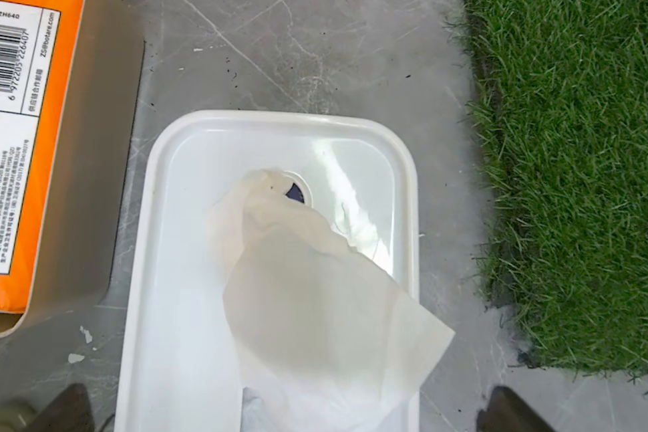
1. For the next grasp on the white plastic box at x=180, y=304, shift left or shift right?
To bring the tool in line with the white plastic box at x=180, y=304, nudge it left.
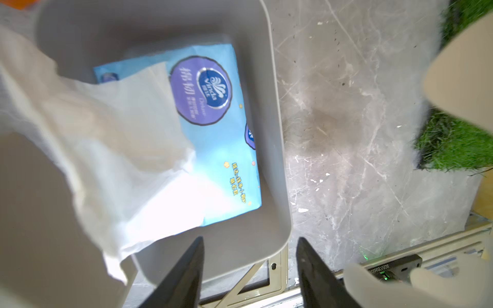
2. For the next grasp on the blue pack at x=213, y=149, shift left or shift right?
To bring the tool in line with the blue pack at x=213, y=149, nudge it left.
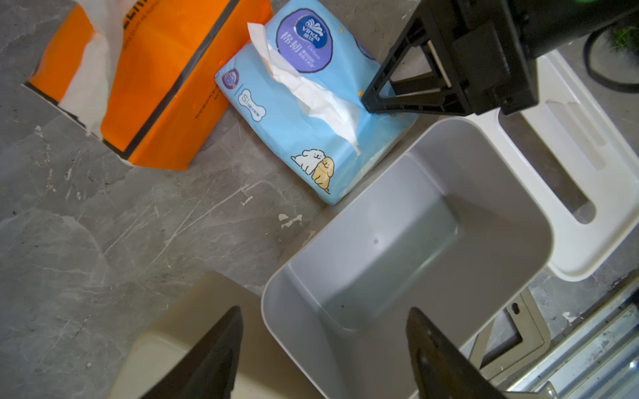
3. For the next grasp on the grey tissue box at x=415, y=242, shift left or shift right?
To bring the tool in line with the grey tissue box at x=415, y=242, nudge it right.
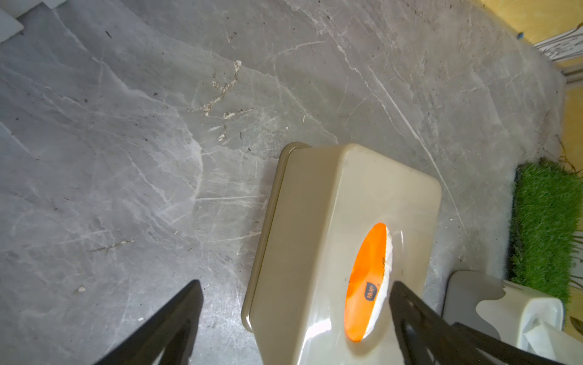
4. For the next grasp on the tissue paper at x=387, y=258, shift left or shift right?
To bring the tool in line with the tissue paper at x=387, y=258, nudge it right.
